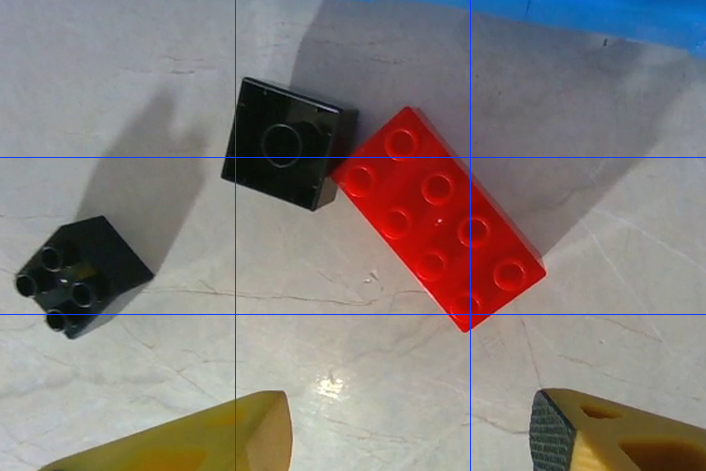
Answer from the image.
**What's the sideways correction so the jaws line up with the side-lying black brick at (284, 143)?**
left: 3.7 centimetres

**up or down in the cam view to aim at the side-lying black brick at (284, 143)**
up

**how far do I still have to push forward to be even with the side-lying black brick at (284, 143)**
approximately 7.7 centimetres

